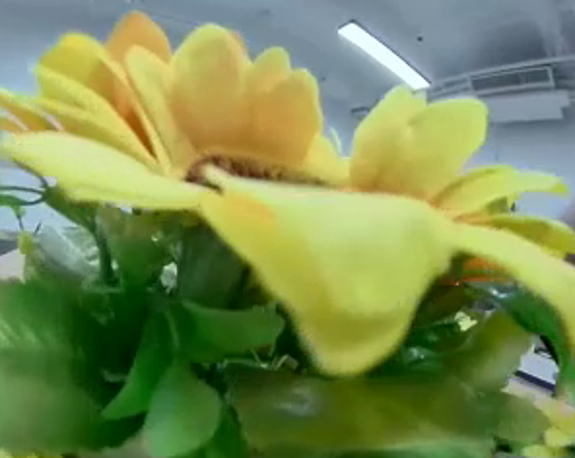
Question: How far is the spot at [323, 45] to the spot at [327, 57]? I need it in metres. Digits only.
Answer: 0.20

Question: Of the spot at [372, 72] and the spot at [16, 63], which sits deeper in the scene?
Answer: spot at [372, 72]

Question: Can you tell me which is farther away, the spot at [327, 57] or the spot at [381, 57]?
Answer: spot at [327, 57]

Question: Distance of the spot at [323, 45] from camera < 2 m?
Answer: No

